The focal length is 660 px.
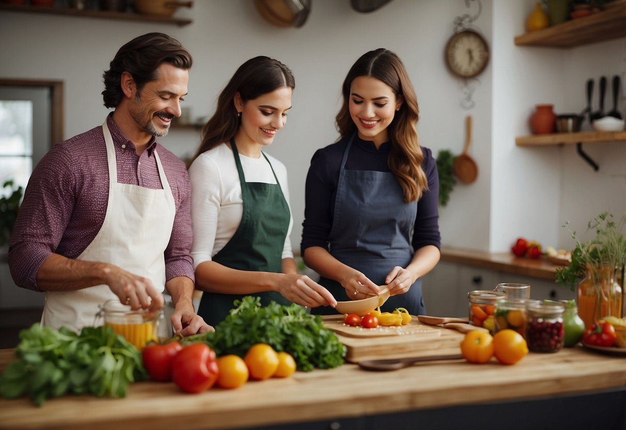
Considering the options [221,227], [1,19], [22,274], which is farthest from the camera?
[1,19]

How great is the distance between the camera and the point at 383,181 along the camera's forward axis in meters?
2.42

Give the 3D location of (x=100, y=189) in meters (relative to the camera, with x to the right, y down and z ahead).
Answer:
(-0.60, -0.07, 1.85)

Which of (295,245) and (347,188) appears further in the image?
(295,245)

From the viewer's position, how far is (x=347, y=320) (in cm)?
185

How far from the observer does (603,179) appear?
13.1 ft

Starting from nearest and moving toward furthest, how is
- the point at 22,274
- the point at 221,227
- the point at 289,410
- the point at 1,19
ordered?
the point at 289,410
the point at 22,274
the point at 221,227
the point at 1,19

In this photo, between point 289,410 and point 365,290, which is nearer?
point 289,410

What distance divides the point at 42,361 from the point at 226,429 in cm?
38

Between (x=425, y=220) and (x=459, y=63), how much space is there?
7.67ft

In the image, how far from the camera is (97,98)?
4.36 meters

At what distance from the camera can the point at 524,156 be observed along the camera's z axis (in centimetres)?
431

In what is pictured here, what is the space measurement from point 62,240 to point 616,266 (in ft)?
5.02

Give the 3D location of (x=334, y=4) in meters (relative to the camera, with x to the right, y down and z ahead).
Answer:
(0.15, -1.49, 4.68)

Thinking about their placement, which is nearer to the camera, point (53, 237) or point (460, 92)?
point (53, 237)

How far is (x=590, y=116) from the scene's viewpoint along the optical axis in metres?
3.94

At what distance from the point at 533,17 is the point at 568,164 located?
0.97 meters

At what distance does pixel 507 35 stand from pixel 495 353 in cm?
316

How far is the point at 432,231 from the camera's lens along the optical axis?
97.3 inches

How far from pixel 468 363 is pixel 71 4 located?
3.62 meters

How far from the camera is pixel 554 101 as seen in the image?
4332mm

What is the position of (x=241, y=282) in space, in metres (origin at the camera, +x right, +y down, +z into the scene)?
(-0.23, 0.22, 2.10)

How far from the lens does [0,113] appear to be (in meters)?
4.38
